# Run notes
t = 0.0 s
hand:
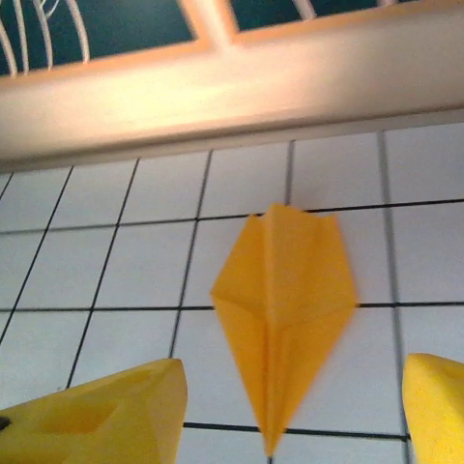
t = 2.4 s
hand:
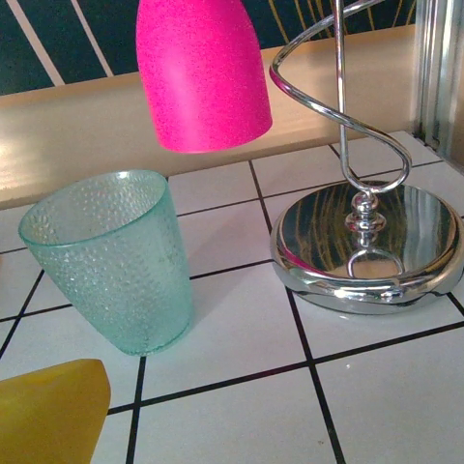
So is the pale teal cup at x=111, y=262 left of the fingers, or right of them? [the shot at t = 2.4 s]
Hmm, left.
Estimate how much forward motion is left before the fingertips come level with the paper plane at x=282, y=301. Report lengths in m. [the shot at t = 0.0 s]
Around 0.197 meters forward.
